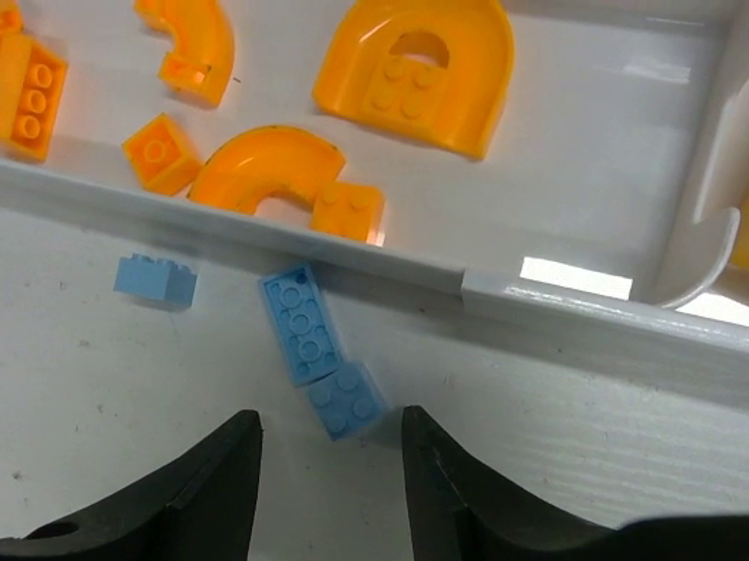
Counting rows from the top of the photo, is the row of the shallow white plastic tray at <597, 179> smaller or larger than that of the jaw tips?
smaller
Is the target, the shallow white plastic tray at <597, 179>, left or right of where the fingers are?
right
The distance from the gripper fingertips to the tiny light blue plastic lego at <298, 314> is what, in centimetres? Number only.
3.1
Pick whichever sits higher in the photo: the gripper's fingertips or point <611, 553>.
the gripper's fingertips
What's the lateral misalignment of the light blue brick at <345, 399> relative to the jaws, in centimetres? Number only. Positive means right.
0.4
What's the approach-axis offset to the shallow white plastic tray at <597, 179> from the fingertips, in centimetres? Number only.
4.1
